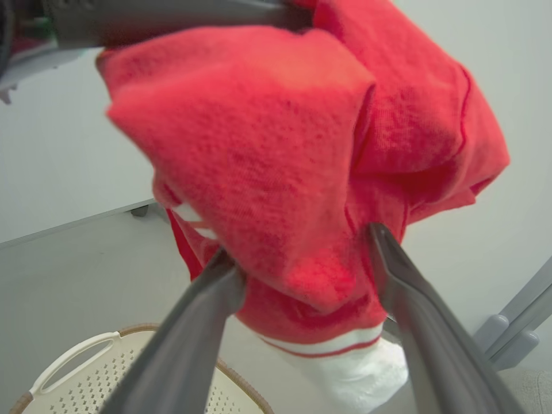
the spot at pixel [201, 315] camera range (inches) = 3
shallower of the spot at pixel [433, 258] and the spot at pixel [403, 288] = spot at pixel [403, 288]
estimated depth of the spot at pixel [69, 133] (inches) = 24
est. distance the spot at pixel [201, 315] to the spot at pixel [464, 260] (inches) = 27
